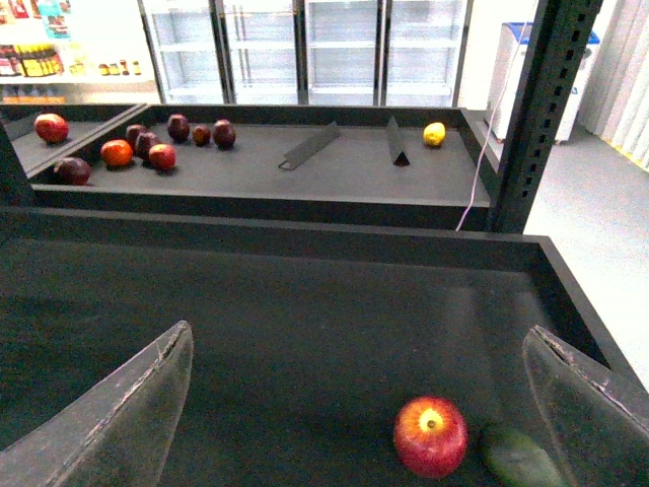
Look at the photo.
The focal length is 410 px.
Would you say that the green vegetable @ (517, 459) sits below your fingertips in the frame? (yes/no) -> Yes.
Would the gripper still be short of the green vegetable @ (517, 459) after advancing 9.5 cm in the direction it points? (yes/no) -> Yes.
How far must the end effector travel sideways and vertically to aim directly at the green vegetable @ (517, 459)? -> Right 19.8 cm; down 34.1 cm.
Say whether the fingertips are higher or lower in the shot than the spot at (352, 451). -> Higher.
